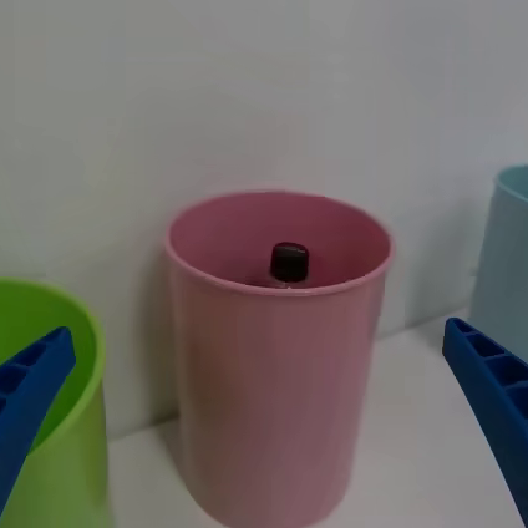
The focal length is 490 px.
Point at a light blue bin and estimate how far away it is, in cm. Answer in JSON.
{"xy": [519, 292], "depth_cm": 45.9}
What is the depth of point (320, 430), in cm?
34.2
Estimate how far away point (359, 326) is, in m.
0.322
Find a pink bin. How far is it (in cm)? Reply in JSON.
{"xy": [270, 409], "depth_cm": 32.5}
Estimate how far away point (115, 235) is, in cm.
39.1
